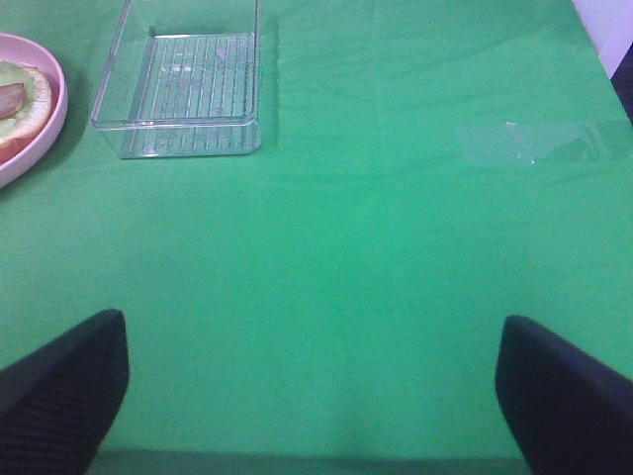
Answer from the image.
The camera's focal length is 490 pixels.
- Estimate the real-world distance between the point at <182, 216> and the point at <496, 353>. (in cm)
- About 25.4 centimetres.
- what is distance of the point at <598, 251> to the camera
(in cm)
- Its depth is about 37.3 centimetres.
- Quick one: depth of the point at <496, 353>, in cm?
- 33.2 centimetres or so.
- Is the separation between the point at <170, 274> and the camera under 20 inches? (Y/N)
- Y.
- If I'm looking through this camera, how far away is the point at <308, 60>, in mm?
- Around 505 millimetres.
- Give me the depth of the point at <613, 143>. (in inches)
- Around 17.0 inches.
